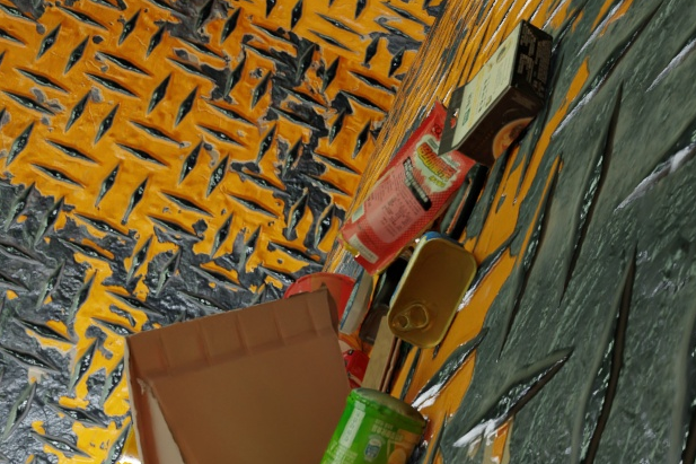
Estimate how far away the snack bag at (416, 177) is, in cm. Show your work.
Edge pixels: (446, 110), (346, 244)
Physical span ~ 20.2 cm
Apparent span = sqrt((446 - 346)**2 + (244 - 110)**2) = 167 px
Focal length ~ 1040 px
Depth = focal length * physical span / apparent span = 1040 * 20.2 / 167 = 125.8 cm
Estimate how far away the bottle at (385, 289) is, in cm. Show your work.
Edge pixels: (410, 244), (366, 345)
Physical span ~ 14.1 cm
Apparent span = sqrt((410 - 366)**2 + (345 - 244)**2) = 110 px
Depth = focal length * physical span / apparent span = 1040 * 14.1 / 110 = 133.3 cm
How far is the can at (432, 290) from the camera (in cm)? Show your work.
Edge pixels: (453, 240), (407, 342)
Physical span ~ 10.8 cm
Apparent span = sqrt((453 - 407)**2 + (342 - 240)**2) = 112 px
Depth = focal length * physical span / apparent span = 1040 * 10.8 / 112 = 100.3 cm
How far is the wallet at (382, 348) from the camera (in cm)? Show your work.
Edge pixels: (388, 313), (368, 388)
Physical span ~ 8.7 cm
Apparent span = sqrt((388 - 368)**2 + (388 - 313)**2) = 78 px
Depth = focal length * physical span / apparent span = 1040 * 8.7 / 78 = 116.0 cm
